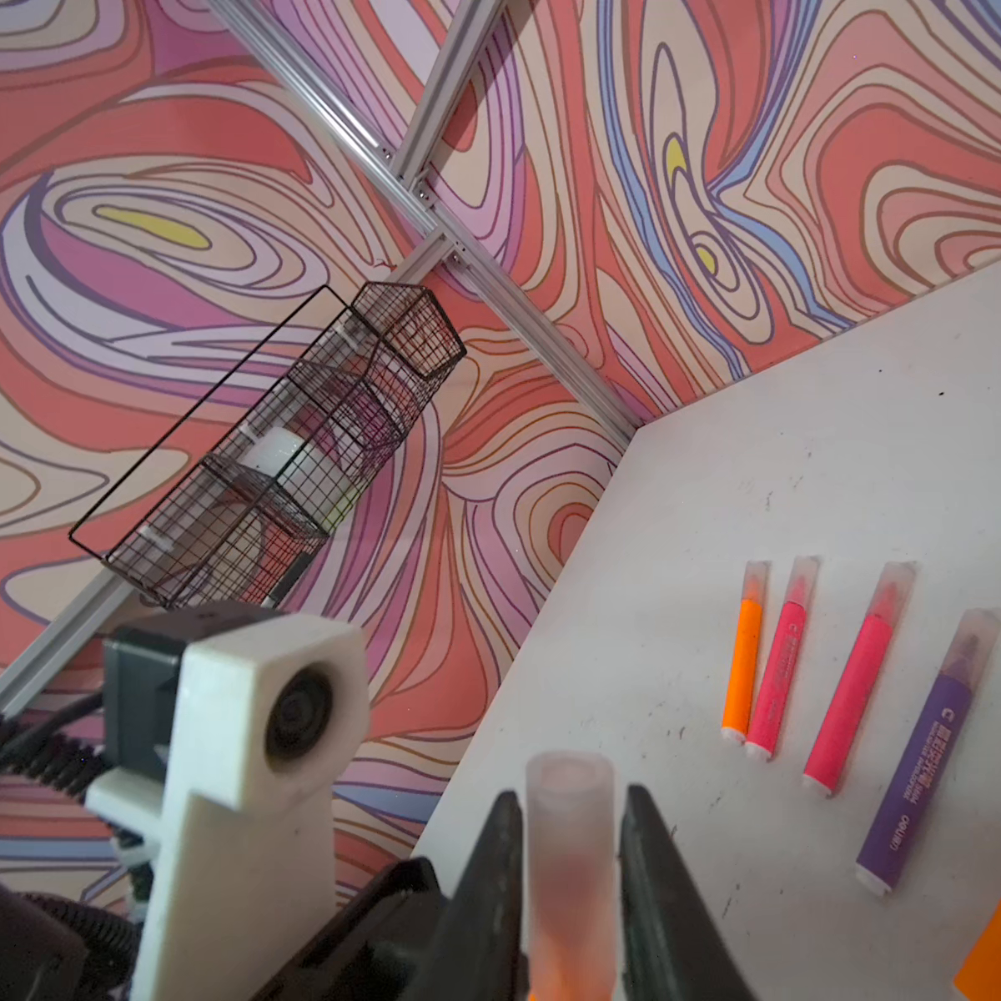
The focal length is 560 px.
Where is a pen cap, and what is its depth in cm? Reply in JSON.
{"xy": [981, 620], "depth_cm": 28.7}
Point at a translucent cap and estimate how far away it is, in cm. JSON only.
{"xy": [803, 575], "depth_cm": 39.6}
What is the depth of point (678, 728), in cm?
40.3
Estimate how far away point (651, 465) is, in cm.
72.4
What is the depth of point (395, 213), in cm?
75.4
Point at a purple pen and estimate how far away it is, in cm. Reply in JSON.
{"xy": [942, 717], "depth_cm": 26.7}
